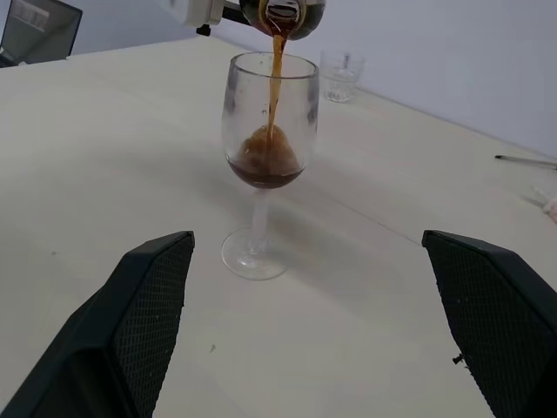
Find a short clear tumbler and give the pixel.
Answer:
(341,76)

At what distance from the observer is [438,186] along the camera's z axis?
1.485 feet

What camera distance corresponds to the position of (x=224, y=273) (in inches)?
11.64

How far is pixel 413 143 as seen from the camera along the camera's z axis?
1.810 ft

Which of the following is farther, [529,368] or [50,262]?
[50,262]

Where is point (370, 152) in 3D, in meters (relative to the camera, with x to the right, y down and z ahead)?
(0.144, -0.085, 0.506)

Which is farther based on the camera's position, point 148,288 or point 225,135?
point 225,135

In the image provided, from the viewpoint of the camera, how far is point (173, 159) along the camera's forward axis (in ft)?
1.41

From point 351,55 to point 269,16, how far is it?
0.54 meters

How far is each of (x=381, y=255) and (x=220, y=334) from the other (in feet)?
0.57

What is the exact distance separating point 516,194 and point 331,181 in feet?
0.85

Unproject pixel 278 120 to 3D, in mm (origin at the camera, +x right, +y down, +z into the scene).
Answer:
(4, -59, 226)

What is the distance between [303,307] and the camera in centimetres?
27.8

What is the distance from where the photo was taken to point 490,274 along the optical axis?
74mm

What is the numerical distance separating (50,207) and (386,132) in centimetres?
49.1

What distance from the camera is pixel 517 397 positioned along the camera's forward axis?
6.6 centimetres

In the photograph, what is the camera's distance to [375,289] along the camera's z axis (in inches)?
11.82

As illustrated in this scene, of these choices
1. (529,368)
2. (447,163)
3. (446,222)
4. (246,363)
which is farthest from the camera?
(447,163)
